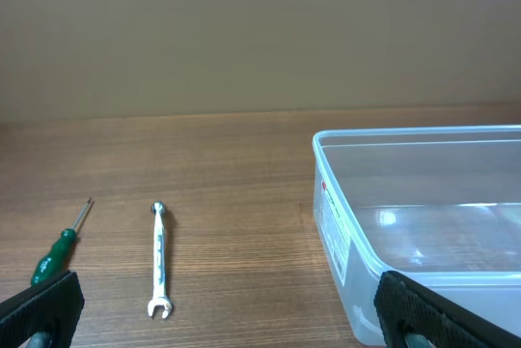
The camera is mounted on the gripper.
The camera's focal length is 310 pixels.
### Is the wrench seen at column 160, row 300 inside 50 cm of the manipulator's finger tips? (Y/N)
Y.

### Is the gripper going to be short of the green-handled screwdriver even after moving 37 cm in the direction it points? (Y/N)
N.

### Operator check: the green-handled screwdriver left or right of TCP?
left

